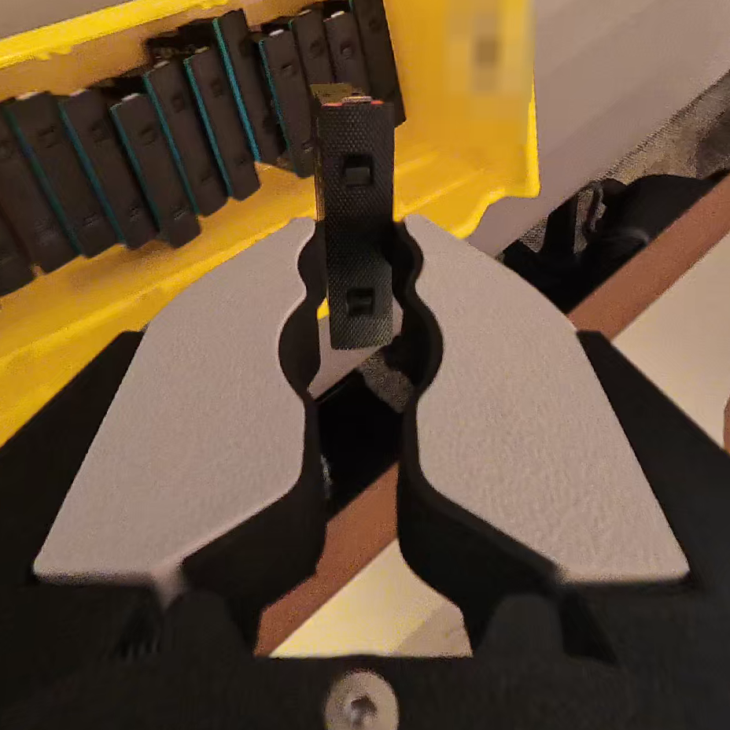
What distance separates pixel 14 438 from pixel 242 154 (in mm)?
178

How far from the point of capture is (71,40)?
0.133 meters

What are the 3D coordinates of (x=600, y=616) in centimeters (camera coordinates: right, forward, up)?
(2.2, 6.5, -2.2)

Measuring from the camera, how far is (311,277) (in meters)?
0.111

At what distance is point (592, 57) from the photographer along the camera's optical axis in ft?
1.201

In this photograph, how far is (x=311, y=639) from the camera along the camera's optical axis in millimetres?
300

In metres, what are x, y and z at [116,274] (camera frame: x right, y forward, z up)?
(-0.094, 0.234, 0.037)

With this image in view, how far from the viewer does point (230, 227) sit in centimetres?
24.3

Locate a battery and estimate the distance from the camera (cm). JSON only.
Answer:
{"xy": [356, 231], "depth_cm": 13.2}

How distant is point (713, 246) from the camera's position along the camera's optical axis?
0.358 metres

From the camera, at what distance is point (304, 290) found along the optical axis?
104 mm

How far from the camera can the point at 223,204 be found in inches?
9.38
